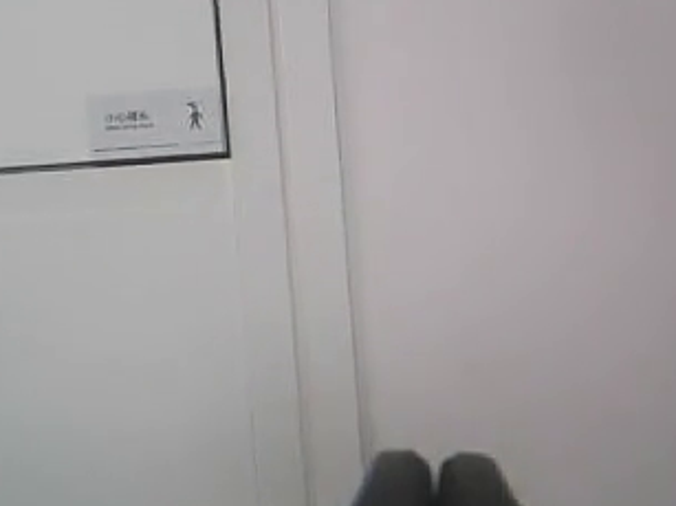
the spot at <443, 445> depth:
0.99 m.
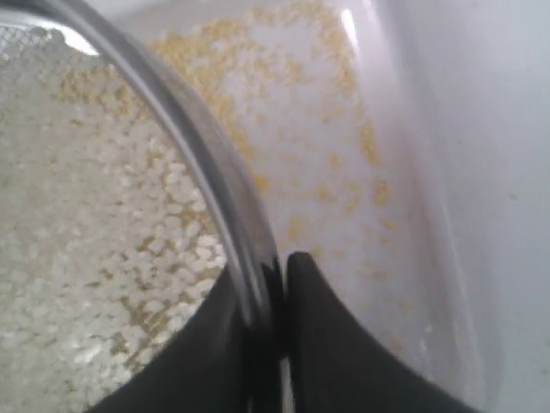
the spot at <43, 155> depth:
0.14 m.
